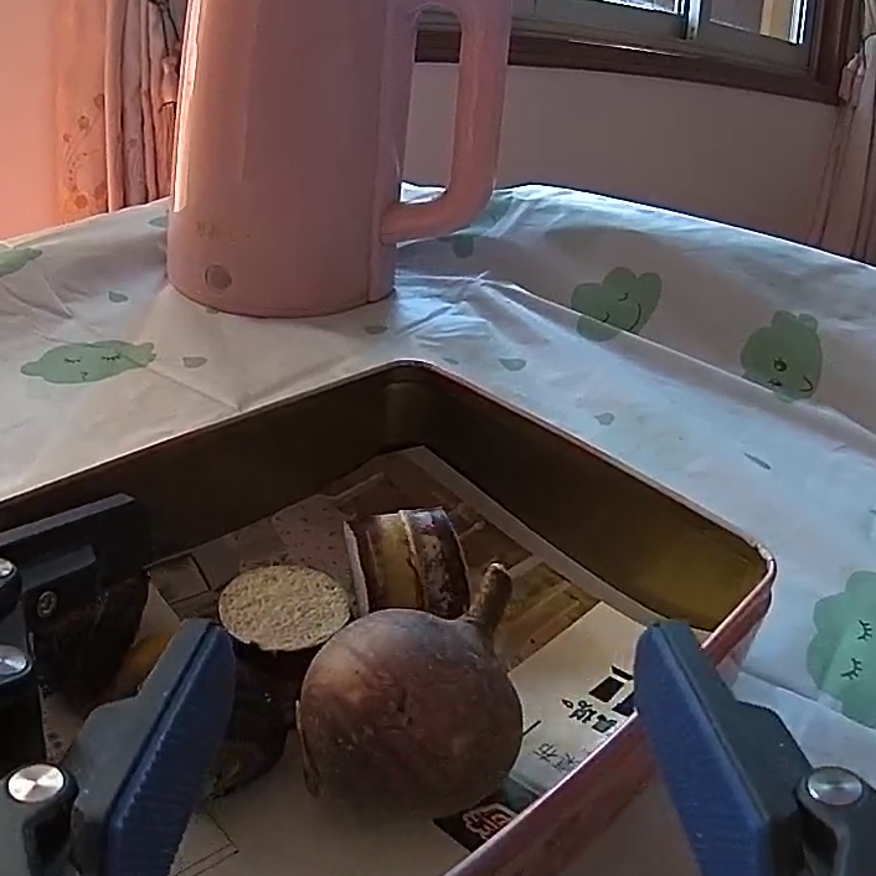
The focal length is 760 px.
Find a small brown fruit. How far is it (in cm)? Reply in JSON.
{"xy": [410, 717], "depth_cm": 13.9}
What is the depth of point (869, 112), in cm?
182.0
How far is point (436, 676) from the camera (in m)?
0.144
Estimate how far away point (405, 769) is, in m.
0.138
